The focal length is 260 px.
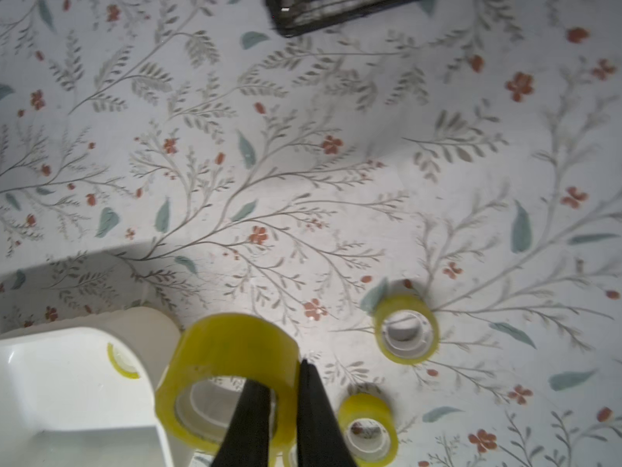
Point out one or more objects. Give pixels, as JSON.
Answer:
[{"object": "yellowish clear tape roll", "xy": [232, 355]}]

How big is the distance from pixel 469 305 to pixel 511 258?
0.141ft

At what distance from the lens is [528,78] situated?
0.188m

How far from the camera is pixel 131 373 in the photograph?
0.247 m

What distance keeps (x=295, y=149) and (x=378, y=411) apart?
0.687ft

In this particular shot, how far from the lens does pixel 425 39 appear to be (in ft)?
0.621

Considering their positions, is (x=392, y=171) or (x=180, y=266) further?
(x=180, y=266)

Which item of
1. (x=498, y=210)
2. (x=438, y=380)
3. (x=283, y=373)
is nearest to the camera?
(x=283, y=373)

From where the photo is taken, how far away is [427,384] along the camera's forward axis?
0.227m

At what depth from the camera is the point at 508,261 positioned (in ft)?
0.677

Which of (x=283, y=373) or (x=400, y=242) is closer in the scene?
(x=283, y=373)

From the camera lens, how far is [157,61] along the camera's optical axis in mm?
207

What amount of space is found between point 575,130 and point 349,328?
8.00 inches

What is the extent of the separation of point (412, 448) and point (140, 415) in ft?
0.867

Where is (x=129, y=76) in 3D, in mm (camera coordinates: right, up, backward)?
(-159, 128, -211)

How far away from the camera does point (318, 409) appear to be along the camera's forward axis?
71mm

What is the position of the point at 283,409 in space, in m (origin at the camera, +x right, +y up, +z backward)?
(-0.009, -0.050, -0.080)

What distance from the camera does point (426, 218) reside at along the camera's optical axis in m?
0.207
